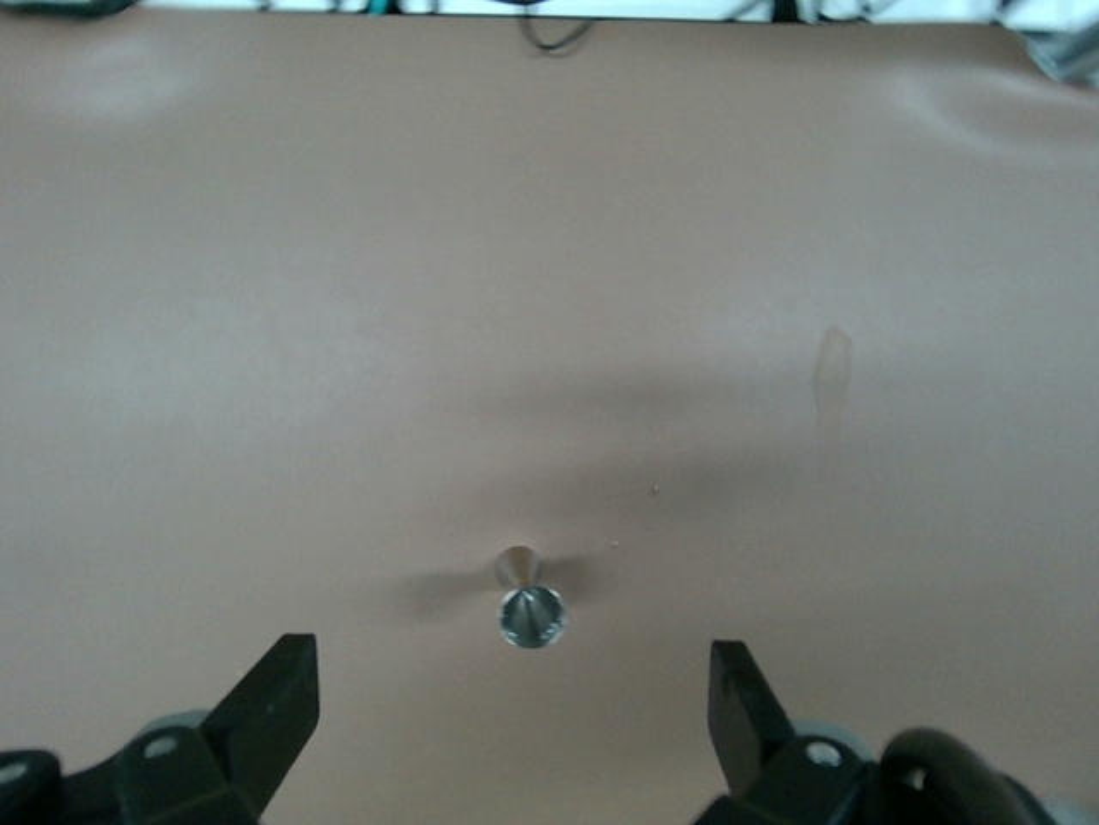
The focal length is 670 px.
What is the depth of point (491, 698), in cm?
59.9
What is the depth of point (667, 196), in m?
0.588
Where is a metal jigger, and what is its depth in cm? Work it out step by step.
Pixel: (533, 614)
Edges: (504, 599), (560, 595)
Apparent size = sqrt((560 - 504)^2 + (599 - 595)^2) = 56 px
Physical size ≈ 4.2 cm
Depth = focal length * physical size / apparent size = 670 * 4.2 / 56 = 50.2 cm
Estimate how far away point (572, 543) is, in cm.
59.9
